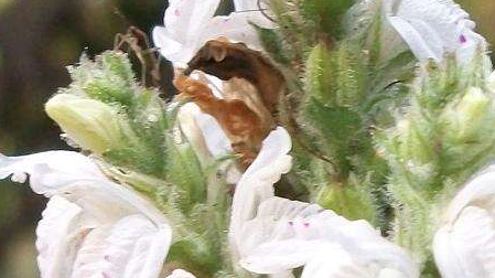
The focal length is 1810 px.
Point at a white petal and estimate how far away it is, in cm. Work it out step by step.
Location: (311, 237)
Edge pixels: (245, 233), (408, 255)
Apparent span = √((408 - 245)² + (255 - 233)²) = 164 px
Real span ≈ 1.0 cm
Depth = focal length × real span / apparent span = 1810 × 1.0 / 164 = 11.0 cm
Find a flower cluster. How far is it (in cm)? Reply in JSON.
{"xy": [310, 169], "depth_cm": 12.9}
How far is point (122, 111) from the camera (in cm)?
12.6
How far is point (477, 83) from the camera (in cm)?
11.9
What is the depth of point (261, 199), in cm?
12.3
